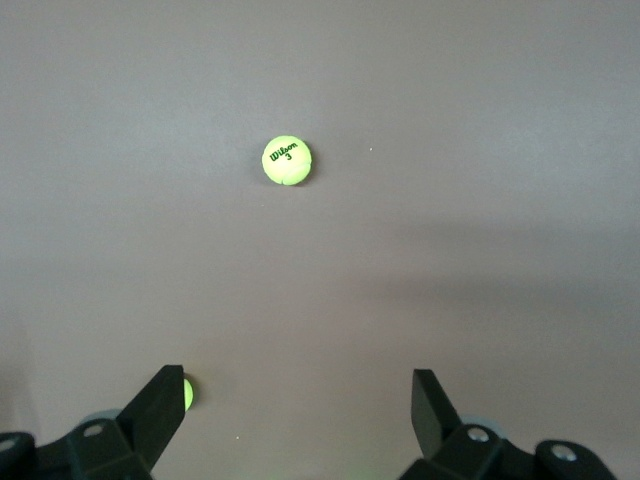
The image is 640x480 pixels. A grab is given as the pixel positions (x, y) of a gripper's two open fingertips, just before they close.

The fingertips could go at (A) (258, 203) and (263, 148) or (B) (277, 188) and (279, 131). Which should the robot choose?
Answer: B

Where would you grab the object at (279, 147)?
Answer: [[278, 190], [297, 130]]

